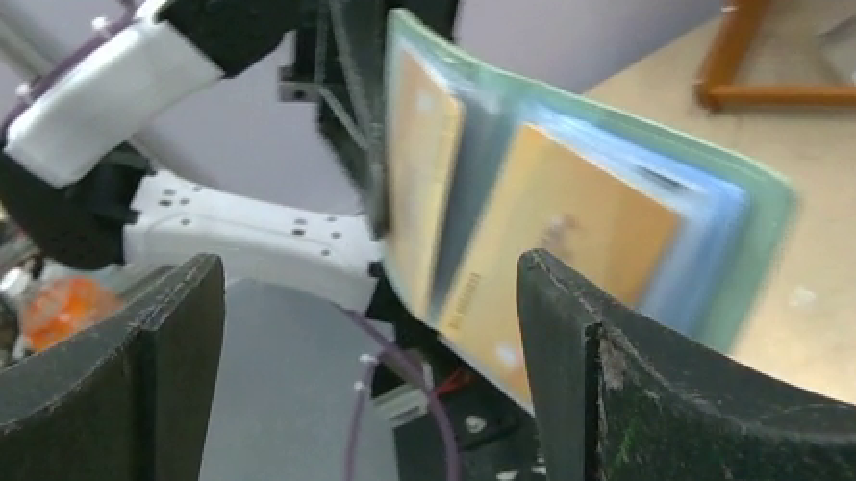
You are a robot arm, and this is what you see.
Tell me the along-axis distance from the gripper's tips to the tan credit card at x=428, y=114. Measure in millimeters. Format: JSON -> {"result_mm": 96}
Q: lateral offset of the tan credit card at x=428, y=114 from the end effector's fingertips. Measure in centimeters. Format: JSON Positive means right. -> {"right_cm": 1.9}
